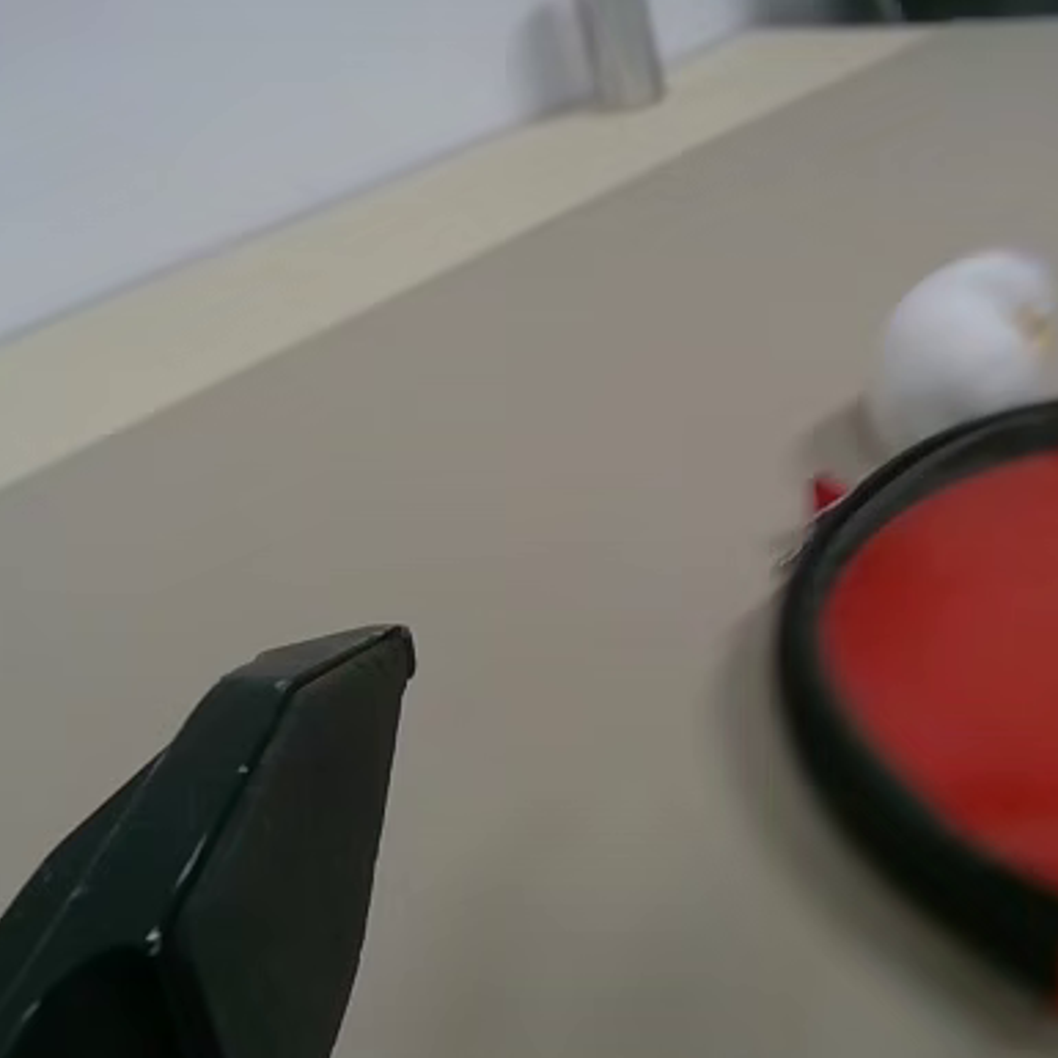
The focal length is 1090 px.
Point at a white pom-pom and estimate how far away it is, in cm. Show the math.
Position in the image: (965, 333)
Endpoints: (878, 374), (1050, 308)
Size in pixels = sqrt((1050 - 878)^2 + (374 - 308)^2) = 184 px
Physical size: about 5.1 cm
Depth = focal length * physical size / size in pixels = 1090 * 5.1 / 184 = 30.2 cm
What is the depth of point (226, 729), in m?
0.073
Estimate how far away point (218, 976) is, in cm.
6.2
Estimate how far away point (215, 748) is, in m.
0.071
